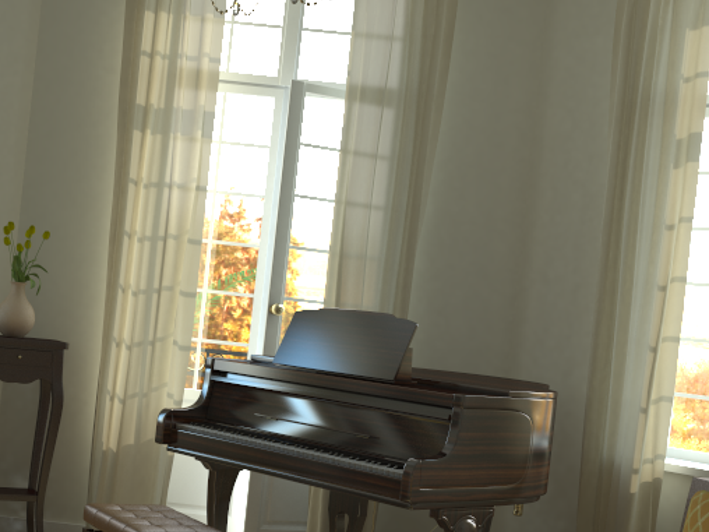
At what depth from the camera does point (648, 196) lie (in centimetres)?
627

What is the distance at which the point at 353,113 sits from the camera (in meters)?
6.77

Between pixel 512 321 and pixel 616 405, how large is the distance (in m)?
0.87

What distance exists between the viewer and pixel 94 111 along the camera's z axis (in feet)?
22.6

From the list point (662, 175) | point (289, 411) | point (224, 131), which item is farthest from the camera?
point (224, 131)

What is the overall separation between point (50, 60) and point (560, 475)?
142 inches

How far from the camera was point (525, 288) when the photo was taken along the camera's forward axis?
690cm

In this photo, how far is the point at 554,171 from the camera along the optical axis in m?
6.85

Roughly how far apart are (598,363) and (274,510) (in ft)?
6.51

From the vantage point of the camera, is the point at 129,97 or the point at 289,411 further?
the point at 129,97

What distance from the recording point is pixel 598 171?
6669mm

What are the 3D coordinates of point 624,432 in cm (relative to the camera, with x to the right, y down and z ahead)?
(134, 83, 620)

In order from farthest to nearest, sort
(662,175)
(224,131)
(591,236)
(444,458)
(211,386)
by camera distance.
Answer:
(224,131), (591,236), (662,175), (211,386), (444,458)

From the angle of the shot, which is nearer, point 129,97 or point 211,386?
point 211,386

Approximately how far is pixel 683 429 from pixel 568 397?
60 centimetres

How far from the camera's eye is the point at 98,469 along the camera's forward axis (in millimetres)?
6661

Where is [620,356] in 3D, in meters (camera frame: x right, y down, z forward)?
(1.33, 0.46, 6.29)

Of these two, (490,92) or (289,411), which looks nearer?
(289,411)

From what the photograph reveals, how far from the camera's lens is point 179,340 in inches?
263

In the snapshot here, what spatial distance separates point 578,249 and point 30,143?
3069 mm

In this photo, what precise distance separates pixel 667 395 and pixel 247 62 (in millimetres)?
3046

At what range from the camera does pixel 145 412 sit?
6.69m

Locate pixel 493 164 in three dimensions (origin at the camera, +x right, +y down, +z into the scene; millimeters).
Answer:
(764, -560, 6963)
